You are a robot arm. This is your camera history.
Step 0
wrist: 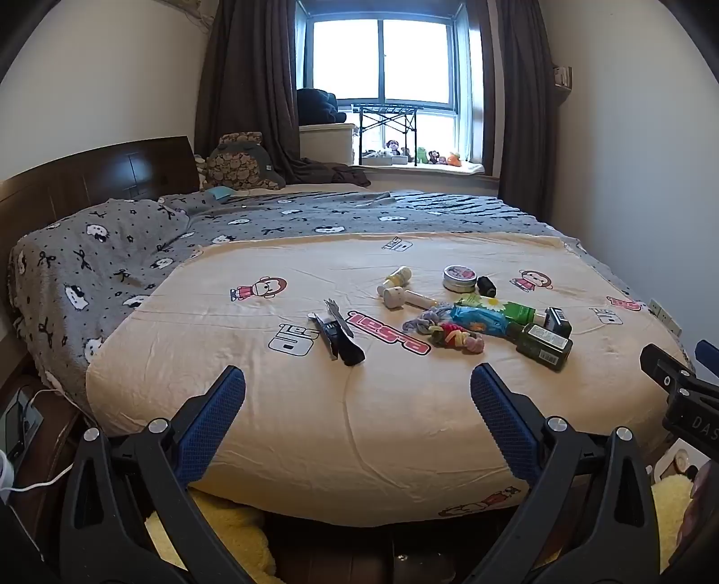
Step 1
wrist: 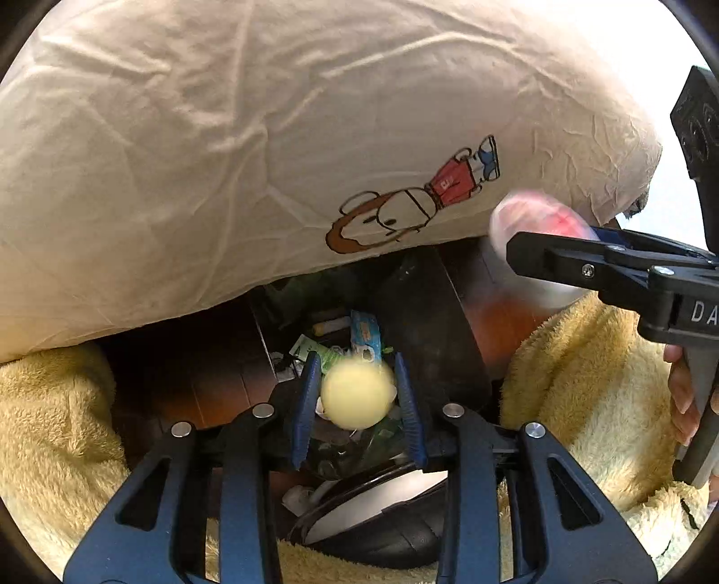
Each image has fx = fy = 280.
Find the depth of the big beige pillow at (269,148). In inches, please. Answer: 3.4 in
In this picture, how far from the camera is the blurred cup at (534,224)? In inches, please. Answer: 4.2 in
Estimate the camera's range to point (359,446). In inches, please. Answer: 14.5 in
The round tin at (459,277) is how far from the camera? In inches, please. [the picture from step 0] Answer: 19.8 in
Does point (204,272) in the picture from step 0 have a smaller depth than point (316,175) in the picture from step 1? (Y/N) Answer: N
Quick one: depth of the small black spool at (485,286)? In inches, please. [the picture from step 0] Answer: 19.0 in
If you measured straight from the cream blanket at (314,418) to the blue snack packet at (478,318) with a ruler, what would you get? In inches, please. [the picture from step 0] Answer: 11.0 in
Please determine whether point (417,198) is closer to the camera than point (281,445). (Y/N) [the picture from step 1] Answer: N
